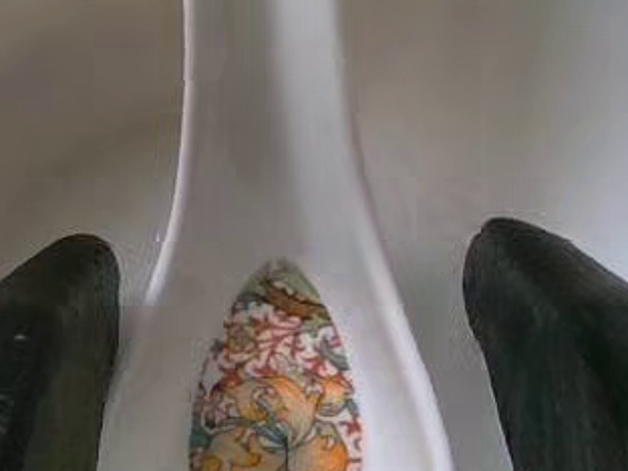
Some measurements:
- the white spoon at pixel x=264, y=129 z distance from camera (inches): 3.9
- the spot at x=528, y=306 camera range (inches): 3.4
- the spot at x=622, y=200 distance from lens (inches): 4.6
- the spot at x=349, y=413 vs the spot at x=208, y=3 depth delta (inches): 0.8
- range to the spot at x=345, y=272 (inches): 4.2
- 3D dist the spot at x=345, y=272 to the white spoon at pixel x=264, y=129 (inches): 0.9
- camera depth of the spot at x=103, y=262 (inches): 3.5
